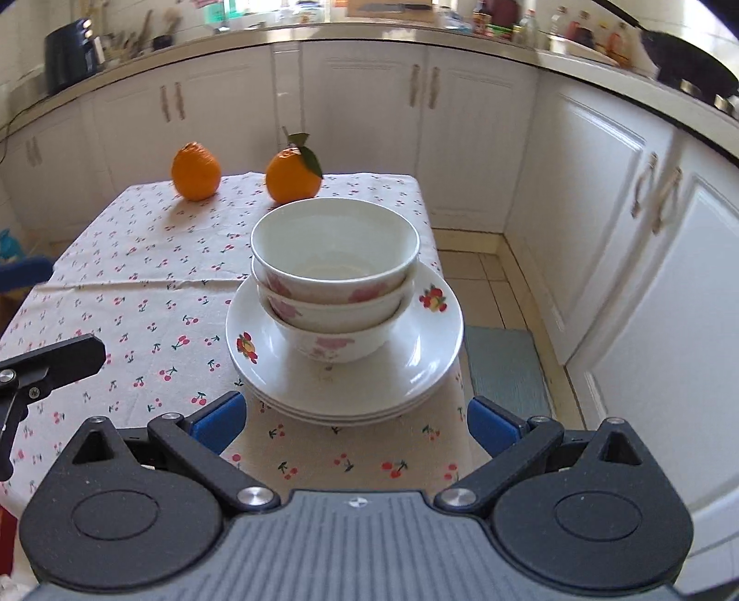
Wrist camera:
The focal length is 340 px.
Locate a leafy orange and estimate the distance from the camera (m).
x=293, y=174, 0.423 meters

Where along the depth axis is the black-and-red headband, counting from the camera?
not in this picture

How much larger is the depth of the point at x=443, y=220 than that of the point at x=345, y=88?
0.336 meters

